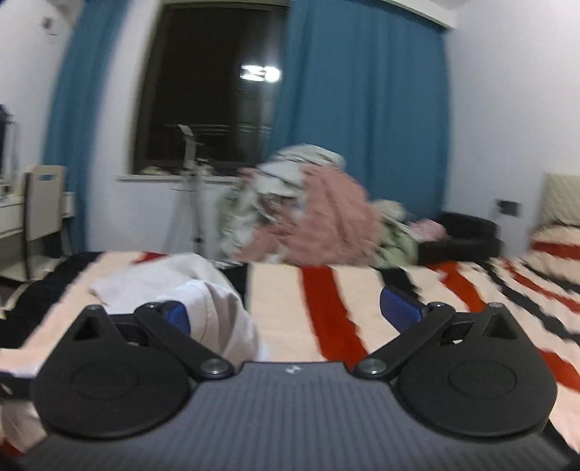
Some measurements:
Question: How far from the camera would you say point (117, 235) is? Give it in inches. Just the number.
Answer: 62.0

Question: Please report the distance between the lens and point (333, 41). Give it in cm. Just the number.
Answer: 158.0

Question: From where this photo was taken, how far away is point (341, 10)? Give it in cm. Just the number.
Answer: 153.1

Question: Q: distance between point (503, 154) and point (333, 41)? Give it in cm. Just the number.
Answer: 140.1

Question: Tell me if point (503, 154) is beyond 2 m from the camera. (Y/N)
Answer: N

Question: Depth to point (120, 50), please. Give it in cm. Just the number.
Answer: 136.0

